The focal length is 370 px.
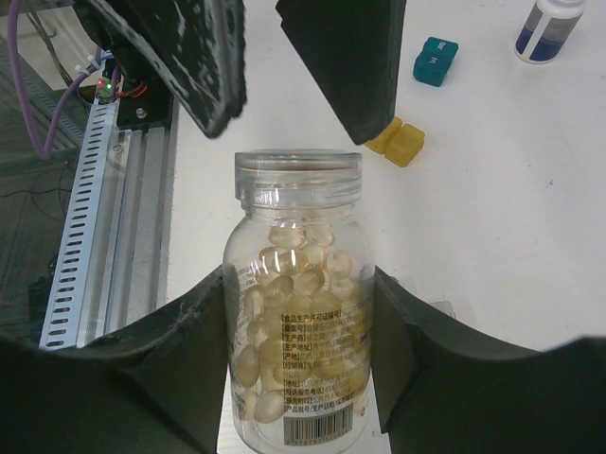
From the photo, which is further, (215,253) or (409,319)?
(215,253)

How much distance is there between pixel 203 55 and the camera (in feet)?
0.259

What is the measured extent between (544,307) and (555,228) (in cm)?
8.5

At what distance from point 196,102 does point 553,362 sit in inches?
3.24

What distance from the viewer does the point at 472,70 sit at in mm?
463

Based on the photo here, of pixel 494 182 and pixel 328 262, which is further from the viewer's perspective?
pixel 494 182

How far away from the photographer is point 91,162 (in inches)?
18.05

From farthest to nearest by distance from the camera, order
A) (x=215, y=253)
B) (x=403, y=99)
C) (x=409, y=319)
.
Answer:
(x=403, y=99)
(x=215, y=253)
(x=409, y=319)

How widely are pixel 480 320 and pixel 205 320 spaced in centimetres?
30.3

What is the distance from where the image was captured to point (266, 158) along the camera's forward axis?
0.099 metres

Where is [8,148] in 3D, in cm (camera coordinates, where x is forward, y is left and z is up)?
(109.1, 88.7, 24.2)

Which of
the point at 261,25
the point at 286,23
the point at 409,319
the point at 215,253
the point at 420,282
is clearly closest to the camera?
the point at 409,319

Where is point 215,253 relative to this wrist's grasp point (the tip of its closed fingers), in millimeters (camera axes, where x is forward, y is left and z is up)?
(234, 91, -7)

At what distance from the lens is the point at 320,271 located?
0.103 meters

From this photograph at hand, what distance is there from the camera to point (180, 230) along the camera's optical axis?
1.311ft

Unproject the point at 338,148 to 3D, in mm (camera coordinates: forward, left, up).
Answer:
(427, -39, 95)

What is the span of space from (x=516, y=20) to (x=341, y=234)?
1.826ft

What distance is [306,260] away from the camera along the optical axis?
0.336ft

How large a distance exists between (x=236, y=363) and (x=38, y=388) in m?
0.079

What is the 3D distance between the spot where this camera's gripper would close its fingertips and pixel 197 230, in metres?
0.273

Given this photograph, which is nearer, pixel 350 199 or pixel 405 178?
pixel 350 199

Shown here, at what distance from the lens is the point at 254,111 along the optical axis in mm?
463

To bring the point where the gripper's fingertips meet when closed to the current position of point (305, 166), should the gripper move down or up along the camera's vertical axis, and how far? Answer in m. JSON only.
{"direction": "up", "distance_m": 0.034}

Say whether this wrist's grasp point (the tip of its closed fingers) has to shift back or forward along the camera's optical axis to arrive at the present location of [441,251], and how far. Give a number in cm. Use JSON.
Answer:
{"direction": "forward", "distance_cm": 21.4}

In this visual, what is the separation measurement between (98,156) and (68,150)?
70.2 centimetres

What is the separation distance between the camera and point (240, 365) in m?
0.114

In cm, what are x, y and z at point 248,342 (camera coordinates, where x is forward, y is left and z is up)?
(11.0, 1.7, -3.4)
